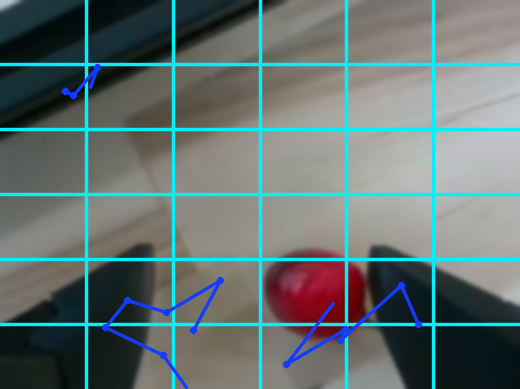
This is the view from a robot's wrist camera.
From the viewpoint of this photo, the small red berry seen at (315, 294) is 0.099 m away.
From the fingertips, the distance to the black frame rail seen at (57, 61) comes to 0.067 m.
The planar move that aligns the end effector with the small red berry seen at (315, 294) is 0.011 m to the right and 0.001 m down.
